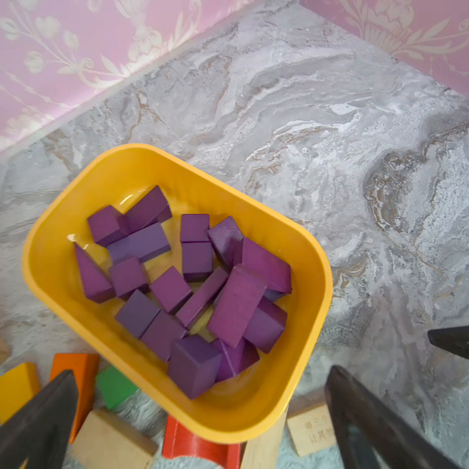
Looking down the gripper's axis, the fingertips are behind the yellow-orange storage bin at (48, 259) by 14 cm.
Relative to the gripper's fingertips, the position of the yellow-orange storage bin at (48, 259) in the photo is higher.
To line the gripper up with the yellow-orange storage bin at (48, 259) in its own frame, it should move 14 cm to the left and 4 cm down.
